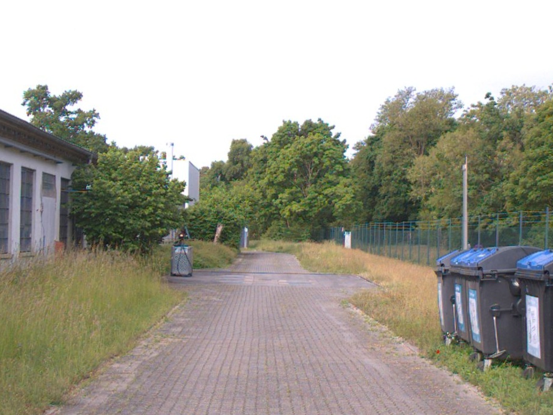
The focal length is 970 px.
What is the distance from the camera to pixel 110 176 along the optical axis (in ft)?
105

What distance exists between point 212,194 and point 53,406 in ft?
224

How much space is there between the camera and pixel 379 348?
1518 centimetres

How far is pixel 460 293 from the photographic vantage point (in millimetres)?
13041

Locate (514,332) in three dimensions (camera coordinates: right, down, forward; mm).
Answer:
(2741, 1367, 11061)

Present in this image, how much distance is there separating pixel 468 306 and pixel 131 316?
6.99 metres

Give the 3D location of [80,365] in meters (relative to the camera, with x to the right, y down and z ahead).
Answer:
(-2.20, 1.68, 10.86)

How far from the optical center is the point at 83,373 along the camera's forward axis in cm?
1048

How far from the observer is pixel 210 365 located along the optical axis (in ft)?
40.6

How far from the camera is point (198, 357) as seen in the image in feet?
42.8

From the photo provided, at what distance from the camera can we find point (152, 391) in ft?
32.7

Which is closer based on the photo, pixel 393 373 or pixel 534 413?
pixel 534 413

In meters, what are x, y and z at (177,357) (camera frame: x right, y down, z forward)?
(-1.32, 1.93, 12.94)

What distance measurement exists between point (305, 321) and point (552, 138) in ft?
149

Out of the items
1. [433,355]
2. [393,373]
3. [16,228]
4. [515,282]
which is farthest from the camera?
[16,228]

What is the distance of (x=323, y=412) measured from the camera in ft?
28.7

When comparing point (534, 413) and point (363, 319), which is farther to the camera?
point (363, 319)

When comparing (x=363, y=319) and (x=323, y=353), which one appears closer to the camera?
(x=323, y=353)

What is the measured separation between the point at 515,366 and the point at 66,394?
4789 millimetres

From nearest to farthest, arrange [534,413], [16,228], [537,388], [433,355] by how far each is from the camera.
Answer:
[534,413] → [537,388] → [433,355] → [16,228]

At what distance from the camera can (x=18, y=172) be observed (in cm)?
2576

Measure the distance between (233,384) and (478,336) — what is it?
3.11 m

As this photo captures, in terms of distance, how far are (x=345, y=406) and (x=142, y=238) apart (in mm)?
23298
